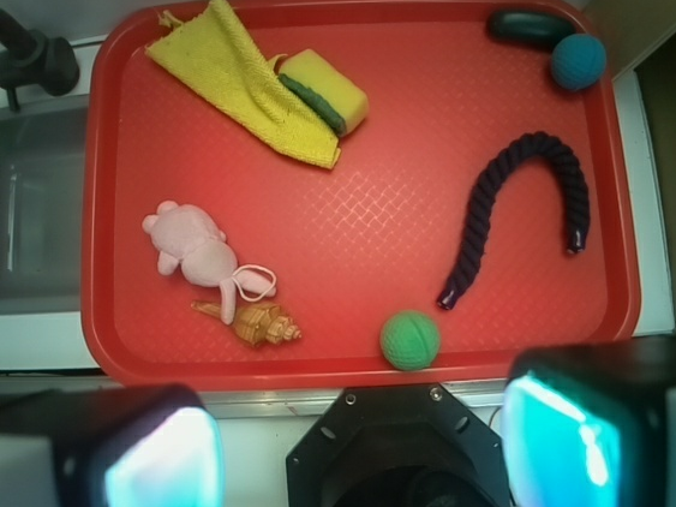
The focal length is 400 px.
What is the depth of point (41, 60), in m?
0.273
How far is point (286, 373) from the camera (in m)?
0.277
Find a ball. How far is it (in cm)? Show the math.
Position in the image: (410, 339)
Edge pixels: (380, 340), (440, 340)
Apparent size = 440 − 380 = 60 px
Physical size ≈ 4.1 cm
Distance = focal length × physical size ÷ apparent size = 400 × 4.1 ÷ 60 = 27.3 cm
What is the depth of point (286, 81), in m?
0.282
